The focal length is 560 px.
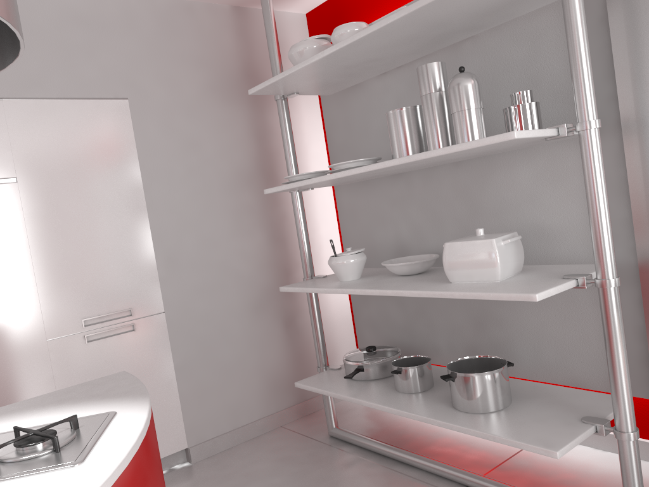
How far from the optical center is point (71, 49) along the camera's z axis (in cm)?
285

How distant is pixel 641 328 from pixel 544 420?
503mm

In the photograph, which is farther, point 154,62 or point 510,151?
point 154,62

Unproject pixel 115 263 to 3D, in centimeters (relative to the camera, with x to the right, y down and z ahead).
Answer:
(-109, 10, 294)

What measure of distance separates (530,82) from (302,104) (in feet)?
5.80

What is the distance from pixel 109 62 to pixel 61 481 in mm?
2501

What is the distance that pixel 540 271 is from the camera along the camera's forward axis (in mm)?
2151

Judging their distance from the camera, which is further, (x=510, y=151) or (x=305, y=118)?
(x=305, y=118)

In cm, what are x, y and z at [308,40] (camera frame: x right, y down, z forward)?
(-8, -97, 268)

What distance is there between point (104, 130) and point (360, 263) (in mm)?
1508

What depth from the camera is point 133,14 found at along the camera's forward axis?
120 inches

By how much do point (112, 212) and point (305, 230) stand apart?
1.02 m

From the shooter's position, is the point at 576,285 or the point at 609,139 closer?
the point at 576,285

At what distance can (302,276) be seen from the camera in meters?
3.65

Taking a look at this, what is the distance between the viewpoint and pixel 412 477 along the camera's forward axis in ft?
8.54

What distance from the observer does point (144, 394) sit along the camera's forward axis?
57.6 inches

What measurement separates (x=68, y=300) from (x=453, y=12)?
2.20 m

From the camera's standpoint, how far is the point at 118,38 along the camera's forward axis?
3002mm

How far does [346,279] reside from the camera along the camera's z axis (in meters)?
2.72

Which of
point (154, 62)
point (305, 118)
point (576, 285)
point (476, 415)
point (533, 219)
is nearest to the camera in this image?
point (576, 285)

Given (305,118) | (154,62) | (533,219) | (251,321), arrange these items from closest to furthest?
(533,219), (154,62), (251,321), (305,118)

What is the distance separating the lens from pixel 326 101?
129 inches

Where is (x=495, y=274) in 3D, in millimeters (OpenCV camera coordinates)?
(625, 115, 2058)
